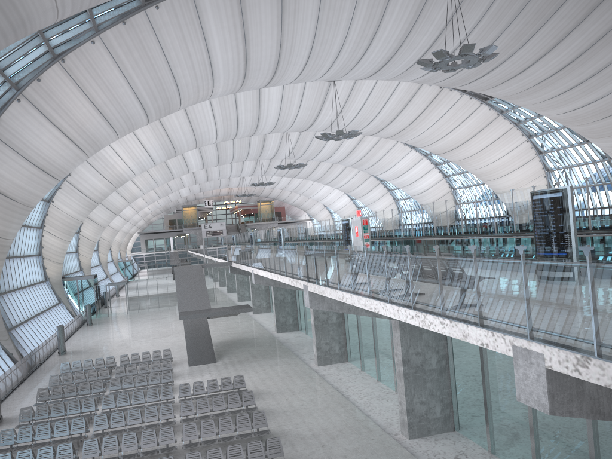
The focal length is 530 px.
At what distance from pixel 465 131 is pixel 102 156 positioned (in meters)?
34.1

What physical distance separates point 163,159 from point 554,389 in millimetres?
46868

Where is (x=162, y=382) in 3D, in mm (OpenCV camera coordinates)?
(-6377, 6802, 23516)

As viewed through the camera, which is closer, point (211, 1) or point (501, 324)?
point (501, 324)

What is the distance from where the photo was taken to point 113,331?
136ft

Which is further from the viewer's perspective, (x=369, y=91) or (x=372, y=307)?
(x=369, y=91)

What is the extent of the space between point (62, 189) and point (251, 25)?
23.9m

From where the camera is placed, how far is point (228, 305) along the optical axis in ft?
171

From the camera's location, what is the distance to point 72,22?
72.0ft

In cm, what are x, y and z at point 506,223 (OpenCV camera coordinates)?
(613, -17, 1621)

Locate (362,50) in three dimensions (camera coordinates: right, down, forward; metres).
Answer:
(3.43, -10.88, 32.23)

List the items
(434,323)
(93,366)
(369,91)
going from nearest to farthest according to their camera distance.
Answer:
1. (434,323)
2. (93,366)
3. (369,91)

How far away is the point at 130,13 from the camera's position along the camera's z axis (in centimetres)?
2384

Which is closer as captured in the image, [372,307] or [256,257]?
[372,307]

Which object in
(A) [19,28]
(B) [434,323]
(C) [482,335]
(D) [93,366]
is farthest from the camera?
(D) [93,366]

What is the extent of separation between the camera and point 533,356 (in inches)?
232

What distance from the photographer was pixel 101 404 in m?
22.1

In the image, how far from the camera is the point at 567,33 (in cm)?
3246

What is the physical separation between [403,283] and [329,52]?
83.0ft

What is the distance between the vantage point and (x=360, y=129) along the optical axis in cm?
5464

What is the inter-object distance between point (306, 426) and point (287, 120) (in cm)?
3660

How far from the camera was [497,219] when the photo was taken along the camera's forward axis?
54.5 feet

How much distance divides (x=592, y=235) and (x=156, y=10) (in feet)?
69.7
